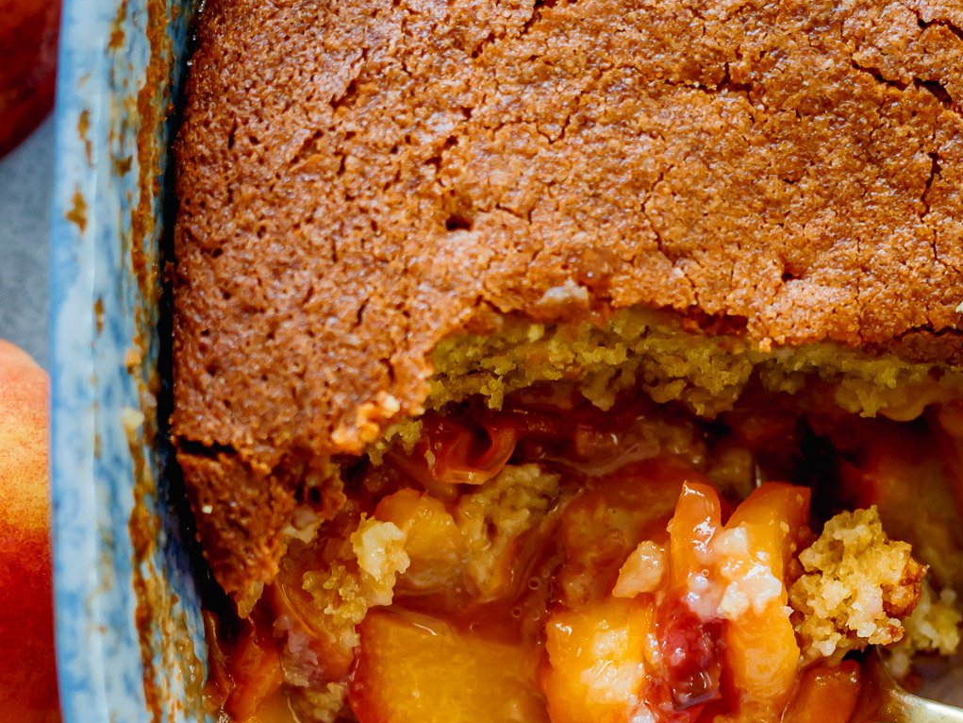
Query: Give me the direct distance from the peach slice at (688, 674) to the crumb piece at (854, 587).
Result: 3 centimeters
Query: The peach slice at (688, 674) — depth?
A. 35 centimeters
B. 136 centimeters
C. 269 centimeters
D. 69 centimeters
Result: A
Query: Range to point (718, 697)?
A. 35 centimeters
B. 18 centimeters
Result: A
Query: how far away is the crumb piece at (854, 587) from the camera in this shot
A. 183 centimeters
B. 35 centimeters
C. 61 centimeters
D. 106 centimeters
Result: B
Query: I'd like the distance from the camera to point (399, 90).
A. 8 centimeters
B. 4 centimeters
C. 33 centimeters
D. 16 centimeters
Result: C
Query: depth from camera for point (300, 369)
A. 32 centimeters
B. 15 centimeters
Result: A
